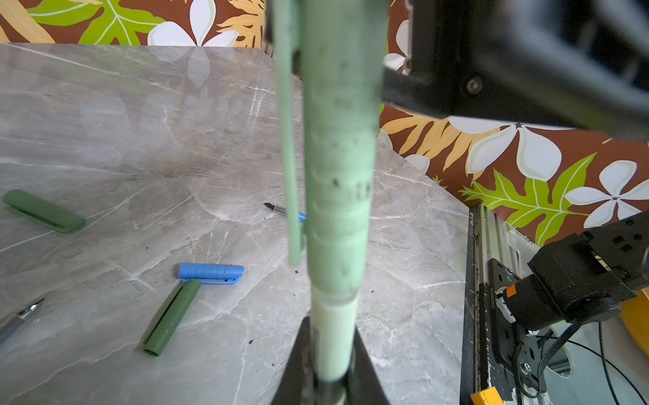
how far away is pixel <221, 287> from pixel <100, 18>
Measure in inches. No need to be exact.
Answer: Close to 18 inches.
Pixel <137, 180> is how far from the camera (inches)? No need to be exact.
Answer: Close to 11 inches.
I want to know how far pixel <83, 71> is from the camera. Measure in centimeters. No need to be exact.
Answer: 34 centimeters from the camera.
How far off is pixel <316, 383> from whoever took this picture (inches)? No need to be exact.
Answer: 3 inches from the camera.
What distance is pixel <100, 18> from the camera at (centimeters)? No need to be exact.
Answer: Depth: 38 centimeters.
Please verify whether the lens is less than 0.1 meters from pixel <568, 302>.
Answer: No.
